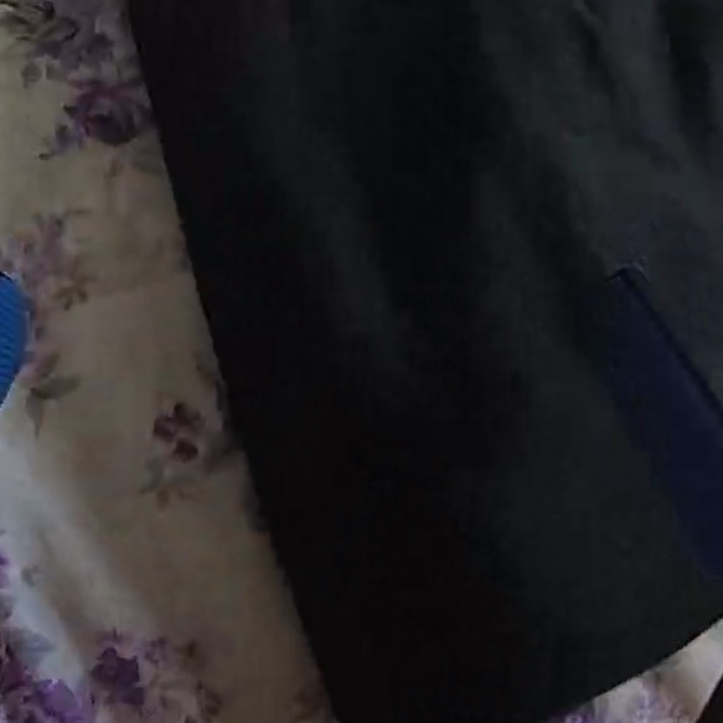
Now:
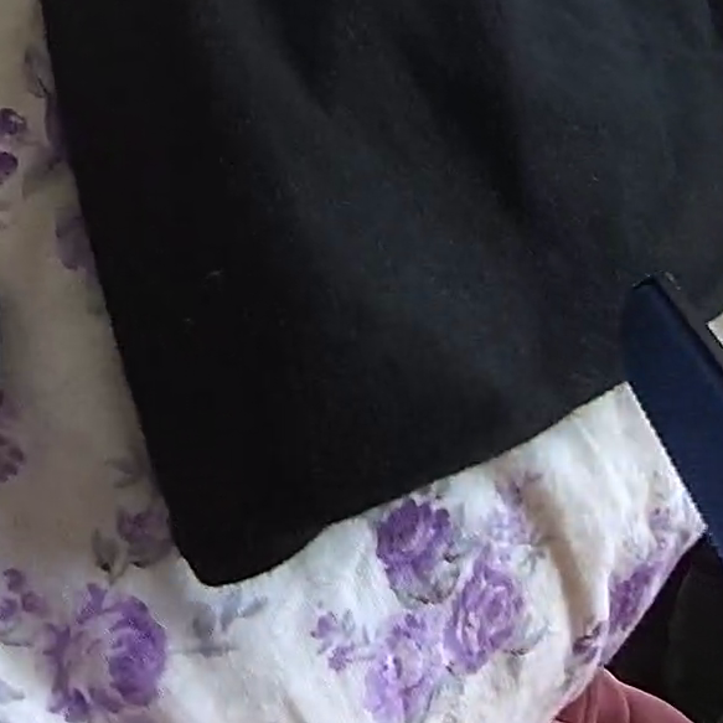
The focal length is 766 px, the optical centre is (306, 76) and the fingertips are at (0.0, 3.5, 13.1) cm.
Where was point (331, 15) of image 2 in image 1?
[461, 297]
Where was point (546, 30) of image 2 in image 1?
[661, 265]
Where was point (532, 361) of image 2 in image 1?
[674, 567]
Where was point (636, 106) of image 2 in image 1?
out of view
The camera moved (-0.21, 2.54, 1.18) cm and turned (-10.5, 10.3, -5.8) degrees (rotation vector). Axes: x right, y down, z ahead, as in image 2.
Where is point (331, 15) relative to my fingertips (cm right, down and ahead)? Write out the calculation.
In image 1: (461, 297)
Lens distortion: small
With the camera's turn undone = (461, 297) rotated by (10.5, -10.3, 5.8) degrees = (303, 155)
Disparity in y = 155 − 15 = 140 px
Pixels from centre = 155 − 76 = 79 px
Depth = (focal length × move down − pixels from centre × move ahead) / disparity = (766 × 2.54 − 79 × 1.18) / 140 = (1945.64 − 93.22) / 140 = 1852.42 / 140 = 13.2 cm
Right of the camera = (x − centre x) × depth / focal length = (331 − 306) × 13.2 / 766 = 0.4 cm
Down from the camera = (y − centre y) × depth / focal length = (15 − 76) × 13.2 / 766 = -1.1 cm
Offset = (right, down, depth) − fingertips = (0.4, -1.1, 13.2) − (0.0, 3.5, 13.1) = (0.4, -4.6, 0.1) cm
Between the fingers? no
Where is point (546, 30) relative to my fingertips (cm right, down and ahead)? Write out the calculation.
In image 1: (661, 265)
Lens distortion: too large to triangulate
Estimated depth ≈ 15.9 cm
Right of the camera ≈ 5.2 cm
Down from the camera ≈ -1.0 cm
Offset = (right, down, depth) − fingertips = (5.2, -1.0, 15.9) − (0.0, 3.5, 13.1) = (5.2, -4.5, 2.8) cm
Between the fingers? no
